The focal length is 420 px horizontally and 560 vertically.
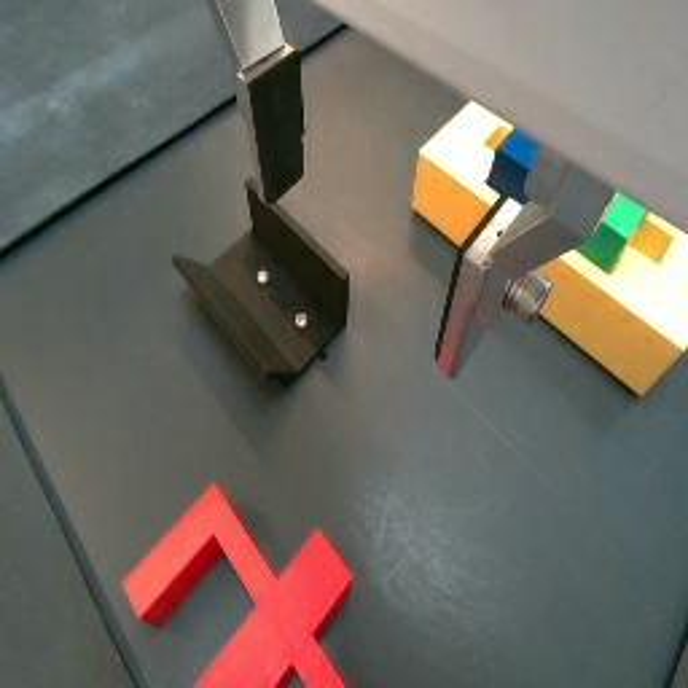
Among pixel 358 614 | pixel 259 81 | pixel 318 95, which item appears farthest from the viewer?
pixel 318 95

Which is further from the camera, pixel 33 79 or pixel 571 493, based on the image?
pixel 33 79

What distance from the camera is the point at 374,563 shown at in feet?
0.915

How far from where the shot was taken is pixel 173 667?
253 millimetres

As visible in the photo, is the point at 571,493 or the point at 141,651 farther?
the point at 571,493

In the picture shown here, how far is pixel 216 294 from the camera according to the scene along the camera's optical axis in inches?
13.37

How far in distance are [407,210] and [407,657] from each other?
11.62 inches

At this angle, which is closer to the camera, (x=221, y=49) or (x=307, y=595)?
(x=307, y=595)

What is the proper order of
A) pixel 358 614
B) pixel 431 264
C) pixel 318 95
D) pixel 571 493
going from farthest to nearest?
pixel 318 95, pixel 431 264, pixel 571 493, pixel 358 614

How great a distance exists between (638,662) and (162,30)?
582 mm

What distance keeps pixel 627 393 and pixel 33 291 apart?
1.684 feet

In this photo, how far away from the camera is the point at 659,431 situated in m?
0.318

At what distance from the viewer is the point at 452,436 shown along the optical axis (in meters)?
0.317

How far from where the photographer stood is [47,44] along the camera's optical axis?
0.402m

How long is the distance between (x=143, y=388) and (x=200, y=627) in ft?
0.482

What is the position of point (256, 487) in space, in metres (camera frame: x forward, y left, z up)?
(0.301, 0.057, -0.078)

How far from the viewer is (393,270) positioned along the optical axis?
1.269 ft

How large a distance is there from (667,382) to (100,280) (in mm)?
491

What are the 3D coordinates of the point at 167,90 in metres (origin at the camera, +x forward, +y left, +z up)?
(0.454, 0.184, 0.208)

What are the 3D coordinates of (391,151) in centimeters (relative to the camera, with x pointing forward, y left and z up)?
(45.9, -6.0, 15.8)

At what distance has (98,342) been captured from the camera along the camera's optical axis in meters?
0.353

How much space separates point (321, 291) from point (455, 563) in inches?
7.29

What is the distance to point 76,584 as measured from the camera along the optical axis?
262mm
